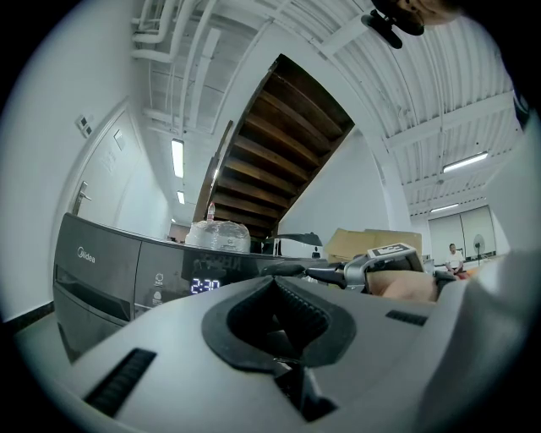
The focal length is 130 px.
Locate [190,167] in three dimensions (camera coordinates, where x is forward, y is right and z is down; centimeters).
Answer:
(253.9, -183.1, -107.7)

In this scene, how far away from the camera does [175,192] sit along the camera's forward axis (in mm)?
3299

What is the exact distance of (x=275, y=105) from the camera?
3.459 feet

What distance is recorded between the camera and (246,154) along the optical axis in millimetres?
1417

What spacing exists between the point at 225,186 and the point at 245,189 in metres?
0.283

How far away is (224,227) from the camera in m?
1.035

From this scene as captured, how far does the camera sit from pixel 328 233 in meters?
1.517

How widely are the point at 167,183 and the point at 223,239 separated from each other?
10.809 feet

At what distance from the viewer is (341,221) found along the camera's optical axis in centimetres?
140.3

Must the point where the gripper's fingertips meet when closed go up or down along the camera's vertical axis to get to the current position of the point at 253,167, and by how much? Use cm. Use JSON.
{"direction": "up", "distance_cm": 67.2}

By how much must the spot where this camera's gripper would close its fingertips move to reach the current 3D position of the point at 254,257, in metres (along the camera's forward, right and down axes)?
(0.089, -0.035, 0.016)

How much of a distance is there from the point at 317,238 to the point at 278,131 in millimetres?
1299

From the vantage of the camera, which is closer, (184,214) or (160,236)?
(160,236)

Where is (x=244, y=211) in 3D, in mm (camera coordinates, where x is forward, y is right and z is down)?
(1978, -410, -62)

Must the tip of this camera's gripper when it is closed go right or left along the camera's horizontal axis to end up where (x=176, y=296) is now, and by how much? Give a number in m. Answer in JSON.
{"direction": "left", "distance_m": 0.132}

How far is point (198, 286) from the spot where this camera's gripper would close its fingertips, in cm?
12.1

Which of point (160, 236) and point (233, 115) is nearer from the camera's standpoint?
point (233, 115)

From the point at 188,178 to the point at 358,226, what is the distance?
3686 millimetres

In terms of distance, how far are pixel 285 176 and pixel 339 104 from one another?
117.9 cm

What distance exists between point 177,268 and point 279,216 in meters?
2.119

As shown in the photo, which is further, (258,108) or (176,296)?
(258,108)

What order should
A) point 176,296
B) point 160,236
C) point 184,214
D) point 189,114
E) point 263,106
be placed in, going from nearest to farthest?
point 176,296, point 263,106, point 189,114, point 160,236, point 184,214

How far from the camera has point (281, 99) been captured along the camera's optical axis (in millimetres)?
1098

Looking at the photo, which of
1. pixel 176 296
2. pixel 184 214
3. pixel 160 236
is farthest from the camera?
pixel 184 214

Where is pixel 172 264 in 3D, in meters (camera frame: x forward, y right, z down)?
(0.139, -0.131, 0.066)

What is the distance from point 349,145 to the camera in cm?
146.6

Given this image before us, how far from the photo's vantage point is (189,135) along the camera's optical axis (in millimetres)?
1732
